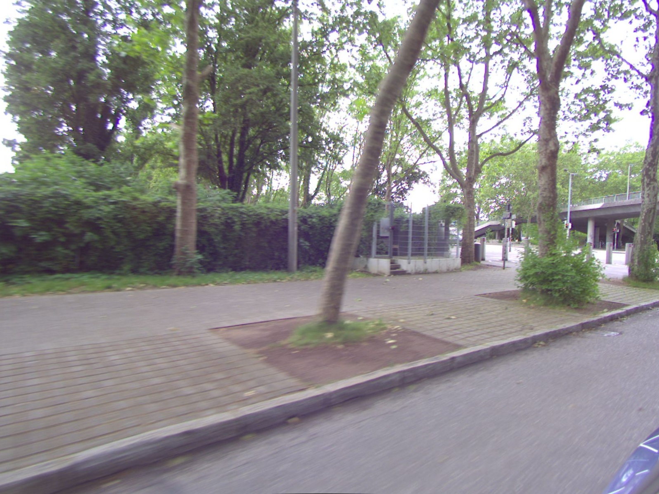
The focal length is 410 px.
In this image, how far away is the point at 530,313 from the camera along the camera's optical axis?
8.32m

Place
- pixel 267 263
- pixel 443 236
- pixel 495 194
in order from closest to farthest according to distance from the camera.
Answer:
pixel 267 263
pixel 443 236
pixel 495 194

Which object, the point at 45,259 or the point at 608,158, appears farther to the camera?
the point at 608,158

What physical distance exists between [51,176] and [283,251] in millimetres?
7220

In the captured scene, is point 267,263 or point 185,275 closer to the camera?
point 185,275

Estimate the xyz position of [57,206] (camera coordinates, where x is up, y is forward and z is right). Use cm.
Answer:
(100, 1034, -694)

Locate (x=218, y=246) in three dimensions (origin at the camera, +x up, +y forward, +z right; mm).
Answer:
(8, 12973, -3517)

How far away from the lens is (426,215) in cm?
1572

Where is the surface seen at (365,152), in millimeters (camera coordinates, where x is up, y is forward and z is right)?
(1253, 5601, 492)

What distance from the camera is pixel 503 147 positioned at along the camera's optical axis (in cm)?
2461

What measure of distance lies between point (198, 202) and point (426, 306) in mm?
7782

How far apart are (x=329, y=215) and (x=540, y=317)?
29.2 feet

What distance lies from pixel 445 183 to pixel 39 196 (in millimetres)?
73021

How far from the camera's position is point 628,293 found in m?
11.7

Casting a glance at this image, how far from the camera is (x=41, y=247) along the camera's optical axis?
1046 cm

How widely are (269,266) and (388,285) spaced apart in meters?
4.51

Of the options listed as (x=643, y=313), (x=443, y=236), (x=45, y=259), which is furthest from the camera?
(x=443, y=236)

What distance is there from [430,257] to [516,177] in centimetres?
5022

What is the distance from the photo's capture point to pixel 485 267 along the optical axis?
1856cm

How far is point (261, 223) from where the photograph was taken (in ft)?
45.4

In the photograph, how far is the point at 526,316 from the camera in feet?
26.4

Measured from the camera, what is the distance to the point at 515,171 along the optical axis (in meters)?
58.7

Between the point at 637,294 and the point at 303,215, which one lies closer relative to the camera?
the point at 637,294
